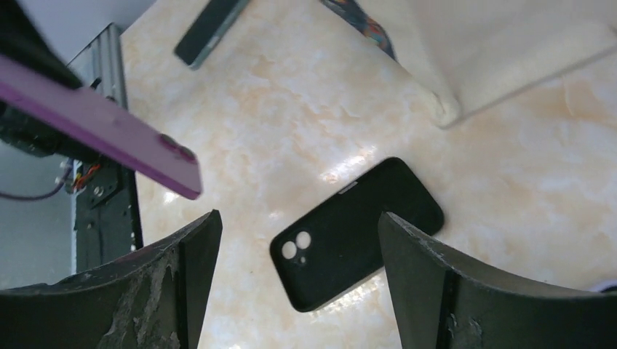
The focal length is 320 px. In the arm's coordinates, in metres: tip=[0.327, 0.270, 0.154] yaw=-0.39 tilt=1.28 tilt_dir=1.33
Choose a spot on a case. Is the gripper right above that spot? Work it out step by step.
Case: pixel (356, 233)
Where the gripper would land: (372, 255)
Gap right in the picture ≈ -0.013 m
Gap up in the picture ≈ 0.021 m
Picture right, in the arm's axes = (cos(yaw), sin(yaw)) = (cos(-0.39), sin(-0.39)) = (0.925, -0.380)
Picture up, in the arm's axes = (-sin(yaw), cos(yaw)) = (0.380, 0.925)
Move = gap right · picture right + gap up · picture up = -0.013 · (0.925, -0.380) + 0.021 · (0.380, 0.925) = (-0.004, 0.024) m
New position = tip + move = (0.327, 0.270) + (-0.004, 0.024) = (0.323, 0.294) m
Distance to move = √((-0.004)² + 0.024²) = 0.024 m
Lined up (within 0.02 m)? 0.024 ≥ 0.02, so no
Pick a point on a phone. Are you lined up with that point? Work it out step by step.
Phone: pixel (102, 127)
Where the gripper would land: (372, 255)
Gap right in the picture ≈ -0.120 m
Gap up in the picture ≈ 0.062 m
Picture right, in the arm's axes = (cos(yaw), sin(yaw)) = (cos(-0.39), sin(-0.39)) = (0.925, -0.380)
Picture up, in the arm's axes = (-sin(yaw), cos(yaw)) = (0.380, 0.925)
Move = gap right · picture right + gap up · picture up = -0.120 · (0.925, -0.380) + 0.062 · (0.380, 0.925) = (-0.087, 0.103) m
New position = tip + move = (0.327, 0.270) + (-0.087, 0.103) = (0.240, 0.373) m
Distance to move = √((-0.087)² + 0.103²) = 0.135 m
Lined up (within 0.02 m)? 0.135 ≥ 0.02, so no
